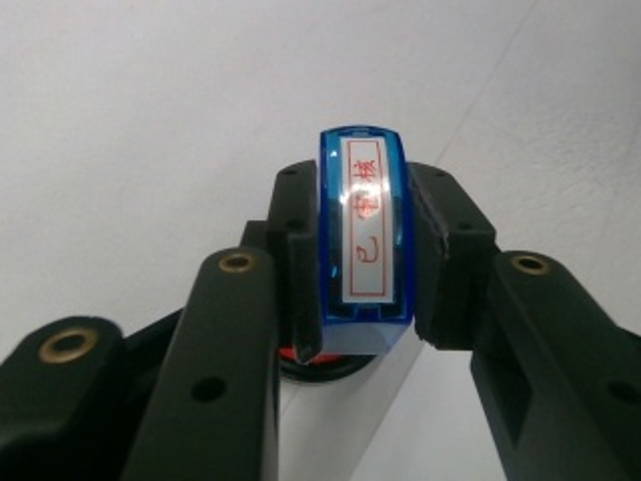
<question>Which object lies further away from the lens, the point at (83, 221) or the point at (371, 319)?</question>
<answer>the point at (83, 221)</answer>
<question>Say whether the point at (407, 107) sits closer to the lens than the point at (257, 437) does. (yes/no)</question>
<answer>no</answer>
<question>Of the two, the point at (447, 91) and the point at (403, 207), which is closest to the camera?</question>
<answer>the point at (403, 207)</answer>
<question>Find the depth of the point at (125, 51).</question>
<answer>about 24.0 cm</answer>
